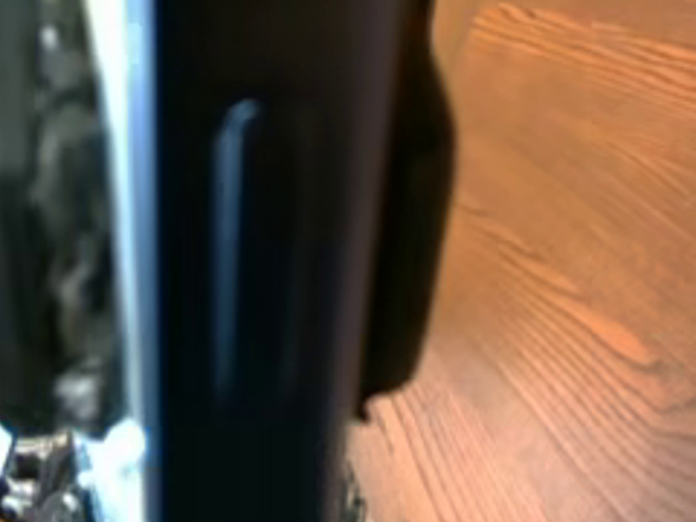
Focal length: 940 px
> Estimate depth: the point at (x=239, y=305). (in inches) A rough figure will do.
The point at (x=239, y=305) sits about 2 inches away.
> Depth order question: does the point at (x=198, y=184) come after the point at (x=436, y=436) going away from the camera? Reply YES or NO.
NO
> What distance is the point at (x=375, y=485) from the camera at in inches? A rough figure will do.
It's 32 inches away.
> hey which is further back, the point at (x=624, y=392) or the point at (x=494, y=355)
That's the point at (x=494, y=355).
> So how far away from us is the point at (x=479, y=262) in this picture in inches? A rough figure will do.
Roughly 30 inches from the viewpoint.
